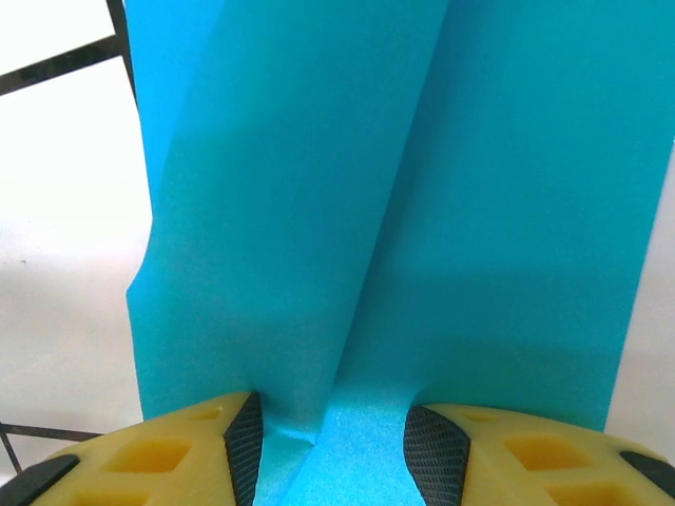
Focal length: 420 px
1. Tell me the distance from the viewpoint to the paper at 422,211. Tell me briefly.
The paper at 422,211 appears at a camera distance of 7 cm.
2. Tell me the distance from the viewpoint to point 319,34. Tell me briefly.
Point 319,34 appears at a camera distance of 6 cm.
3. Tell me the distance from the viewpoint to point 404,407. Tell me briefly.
Point 404,407 appears at a camera distance of 8 cm.
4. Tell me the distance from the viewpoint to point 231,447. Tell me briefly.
Point 231,447 appears at a camera distance of 7 cm.
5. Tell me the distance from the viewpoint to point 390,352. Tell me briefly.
Point 390,352 appears at a camera distance of 8 cm.
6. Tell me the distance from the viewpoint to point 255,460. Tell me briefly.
Point 255,460 appears at a camera distance of 9 cm.
